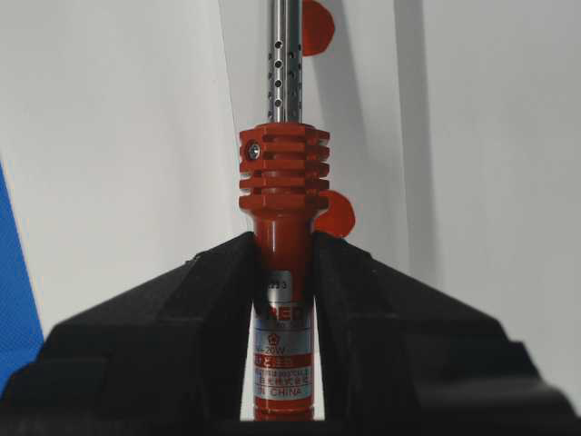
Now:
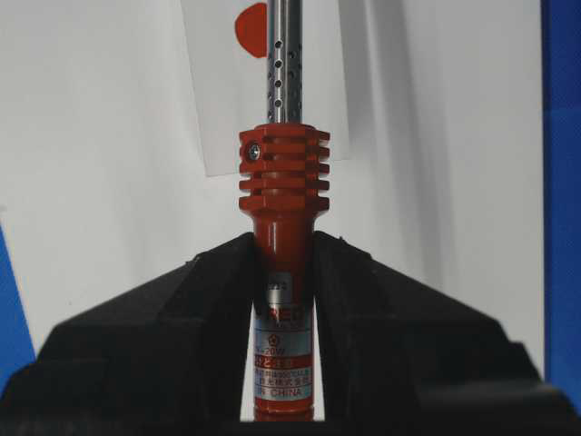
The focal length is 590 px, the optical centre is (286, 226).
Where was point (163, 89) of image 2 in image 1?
hidden
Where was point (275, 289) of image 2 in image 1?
moved
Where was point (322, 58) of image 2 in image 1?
[384, 232]
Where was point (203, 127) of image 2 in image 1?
hidden
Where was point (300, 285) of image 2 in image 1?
moved
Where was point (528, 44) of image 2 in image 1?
out of view
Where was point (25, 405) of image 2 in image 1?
on the gripper
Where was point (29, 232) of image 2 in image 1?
hidden
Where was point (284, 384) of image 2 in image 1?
moved
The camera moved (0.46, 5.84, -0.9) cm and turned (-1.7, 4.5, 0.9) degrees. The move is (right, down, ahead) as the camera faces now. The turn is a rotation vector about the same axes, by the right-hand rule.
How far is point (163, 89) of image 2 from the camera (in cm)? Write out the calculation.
Match in image 1: hidden, so can't triangulate
Depth ≈ 23.4 cm
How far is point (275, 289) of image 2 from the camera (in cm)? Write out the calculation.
Match in image 1: it moved, so can't triangulate
Depth ≈ 15.4 cm
